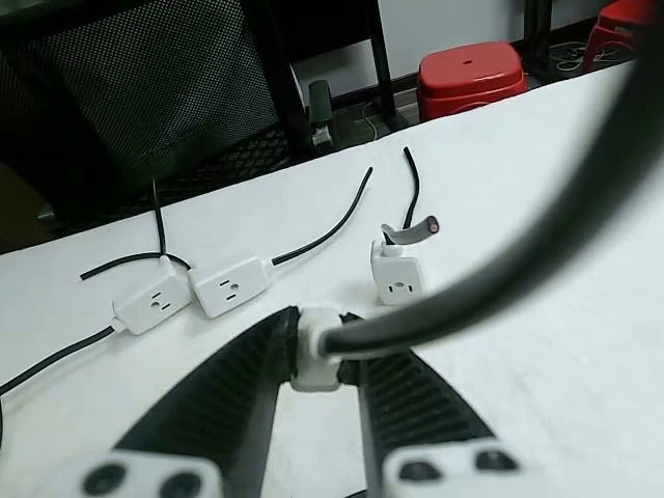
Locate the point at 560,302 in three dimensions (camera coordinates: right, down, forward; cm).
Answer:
(13.2, 3.3, 26.6)

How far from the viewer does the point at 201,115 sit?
0.631 metres

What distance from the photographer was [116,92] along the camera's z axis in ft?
1.913

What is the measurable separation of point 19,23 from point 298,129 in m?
0.336

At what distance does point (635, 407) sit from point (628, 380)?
0.55 inches

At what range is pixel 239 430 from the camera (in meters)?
0.088

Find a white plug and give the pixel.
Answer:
(313, 353)

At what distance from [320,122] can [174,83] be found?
0.209m

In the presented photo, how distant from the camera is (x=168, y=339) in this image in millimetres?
330

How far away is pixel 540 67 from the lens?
55.59 inches

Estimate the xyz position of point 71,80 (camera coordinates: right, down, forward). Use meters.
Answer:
(-0.303, -0.193, 0.561)

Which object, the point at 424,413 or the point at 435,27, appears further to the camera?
the point at 435,27

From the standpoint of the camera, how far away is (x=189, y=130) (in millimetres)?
641

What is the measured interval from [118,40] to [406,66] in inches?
51.07

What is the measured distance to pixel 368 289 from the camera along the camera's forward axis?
312 millimetres

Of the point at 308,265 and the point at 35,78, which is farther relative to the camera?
the point at 35,78

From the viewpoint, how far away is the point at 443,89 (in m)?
1.050

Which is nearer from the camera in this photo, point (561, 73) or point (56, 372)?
point (56, 372)
